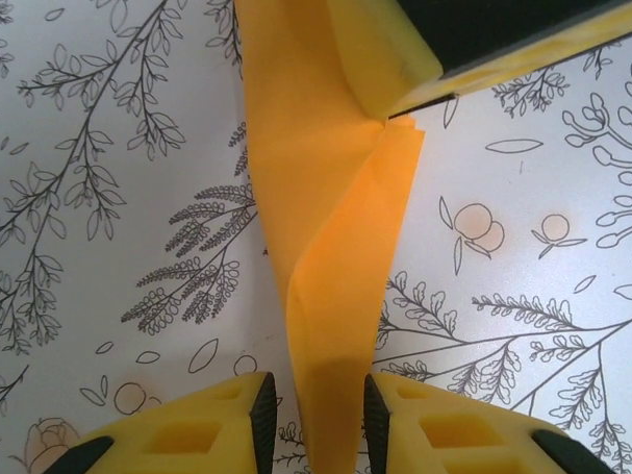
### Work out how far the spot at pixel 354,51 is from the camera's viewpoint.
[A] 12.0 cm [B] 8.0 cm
B

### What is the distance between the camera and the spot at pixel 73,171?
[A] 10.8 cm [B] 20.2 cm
A

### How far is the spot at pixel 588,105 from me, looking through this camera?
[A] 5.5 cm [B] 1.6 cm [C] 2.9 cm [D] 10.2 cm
D

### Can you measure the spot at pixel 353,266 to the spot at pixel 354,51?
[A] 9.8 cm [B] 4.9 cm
B

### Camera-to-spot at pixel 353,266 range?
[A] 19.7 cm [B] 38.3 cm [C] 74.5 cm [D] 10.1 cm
D

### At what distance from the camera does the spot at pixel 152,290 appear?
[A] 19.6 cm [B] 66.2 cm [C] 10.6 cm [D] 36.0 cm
C

